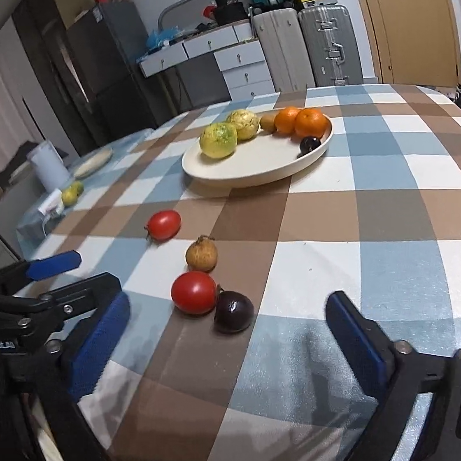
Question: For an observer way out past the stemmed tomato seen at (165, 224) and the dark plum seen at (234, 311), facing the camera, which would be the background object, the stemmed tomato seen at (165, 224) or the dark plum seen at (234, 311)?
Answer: the dark plum

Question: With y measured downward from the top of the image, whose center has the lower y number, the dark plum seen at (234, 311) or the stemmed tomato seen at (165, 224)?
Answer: the stemmed tomato

